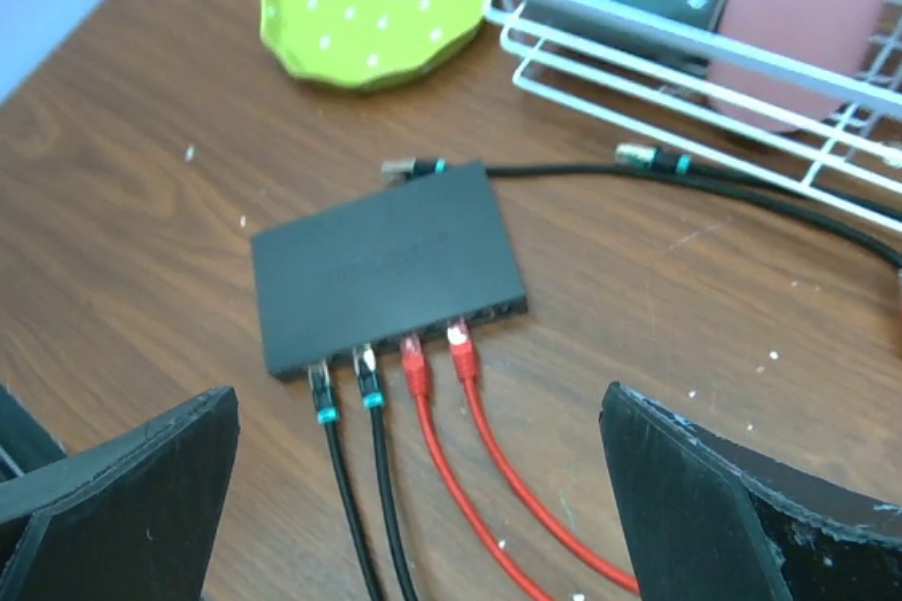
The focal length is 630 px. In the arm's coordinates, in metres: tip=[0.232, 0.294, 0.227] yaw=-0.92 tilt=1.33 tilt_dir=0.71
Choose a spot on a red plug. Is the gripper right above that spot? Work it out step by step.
Red plug: pixel (464, 354)
Going straight down, the gripper lands at: (513, 526)
Offset right in the picture ≈ -0.020 m
Offset up in the picture ≈ 0.091 m
Picture right, in the arm's axes = (cos(yaw), sin(yaw)) = (cos(-0.92), sin(-0.92)) = (0.606, -0.796)
Picture up, in the arm's axes = (-sin(yaw), cos(yaw)) = (0.796, 0.606)
Move = offset right × picture right + offset up × picture up = -0.020 × (0.606, -0.796) + 0.091 × (0.796, 0.606) = (0.060, 0.071) m
New position = tip + move = (0.232, 0.294) + (0.060, 0.071) = (0.292, 0.365) m
Length of the move = √(0.060² + 0.071²) = 0.093 m
Lined up (within 0.02 m)? 0.093 ≥ 0.02, so no
